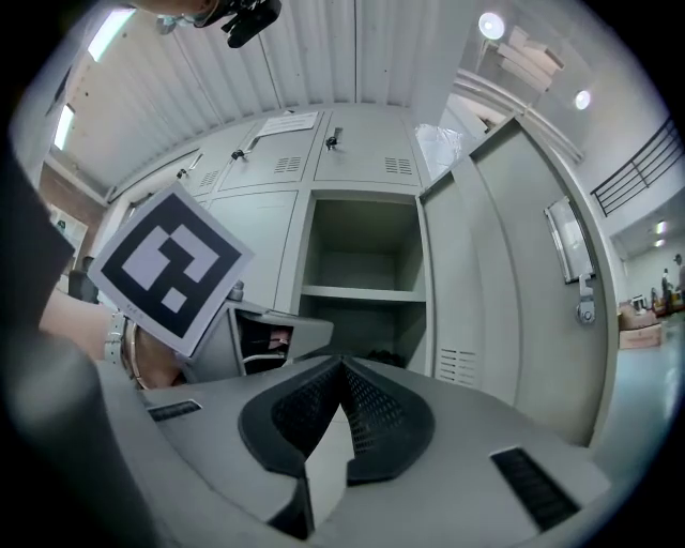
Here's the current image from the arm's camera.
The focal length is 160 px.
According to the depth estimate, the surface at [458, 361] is 19.2 cm from the camera.
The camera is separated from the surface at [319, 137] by 39.8 cm.
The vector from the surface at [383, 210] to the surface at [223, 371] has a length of 42.3 cm.
